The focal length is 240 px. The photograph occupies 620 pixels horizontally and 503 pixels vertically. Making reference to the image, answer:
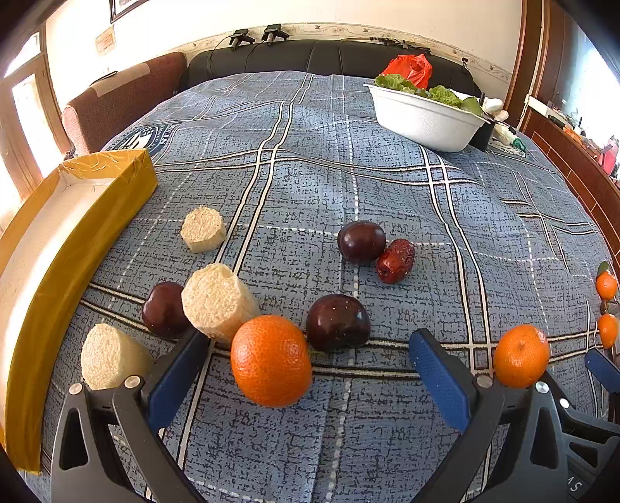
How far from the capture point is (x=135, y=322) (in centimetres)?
11.4

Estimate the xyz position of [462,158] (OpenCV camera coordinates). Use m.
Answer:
(0.179, -0.119, 0.216)

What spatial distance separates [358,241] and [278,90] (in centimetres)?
41.5

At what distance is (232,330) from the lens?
93 mm

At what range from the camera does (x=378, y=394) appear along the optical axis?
9.6 cm

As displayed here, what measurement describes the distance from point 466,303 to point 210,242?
16.3cm

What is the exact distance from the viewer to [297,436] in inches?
3.34

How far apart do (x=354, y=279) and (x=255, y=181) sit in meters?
0.119

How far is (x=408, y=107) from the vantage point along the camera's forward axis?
17.6 cm

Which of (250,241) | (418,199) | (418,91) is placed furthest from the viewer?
(418,91)

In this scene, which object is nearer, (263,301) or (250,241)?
(263,301)

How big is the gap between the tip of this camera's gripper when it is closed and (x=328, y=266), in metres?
0.035

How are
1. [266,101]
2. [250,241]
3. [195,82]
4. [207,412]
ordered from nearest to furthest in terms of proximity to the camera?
[207,412], [250,241], [266,101], [195,82]

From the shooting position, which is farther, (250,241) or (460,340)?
(250,241)

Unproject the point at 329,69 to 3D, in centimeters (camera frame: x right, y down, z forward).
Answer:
(11.3, -105.3, 99.4)

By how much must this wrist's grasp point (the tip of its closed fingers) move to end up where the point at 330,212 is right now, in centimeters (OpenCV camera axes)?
(1.5, -6.8, 3.3)

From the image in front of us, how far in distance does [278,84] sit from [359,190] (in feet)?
1.364

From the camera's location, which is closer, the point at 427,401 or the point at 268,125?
the point at 427,401

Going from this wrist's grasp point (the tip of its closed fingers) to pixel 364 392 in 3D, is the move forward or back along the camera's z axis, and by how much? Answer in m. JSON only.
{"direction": "back", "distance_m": 0.033}

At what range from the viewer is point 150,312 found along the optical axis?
9.8cm

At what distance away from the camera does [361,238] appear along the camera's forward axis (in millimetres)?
125

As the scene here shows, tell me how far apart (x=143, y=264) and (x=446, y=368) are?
185 mm

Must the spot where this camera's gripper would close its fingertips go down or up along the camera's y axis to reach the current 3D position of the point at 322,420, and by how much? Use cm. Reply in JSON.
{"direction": "down", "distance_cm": 3.7}

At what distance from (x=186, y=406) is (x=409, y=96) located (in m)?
0.276

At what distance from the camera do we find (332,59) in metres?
0.958

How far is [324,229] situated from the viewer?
15.6cm

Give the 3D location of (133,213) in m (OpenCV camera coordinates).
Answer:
(-0.153, -0.041, 0.163)
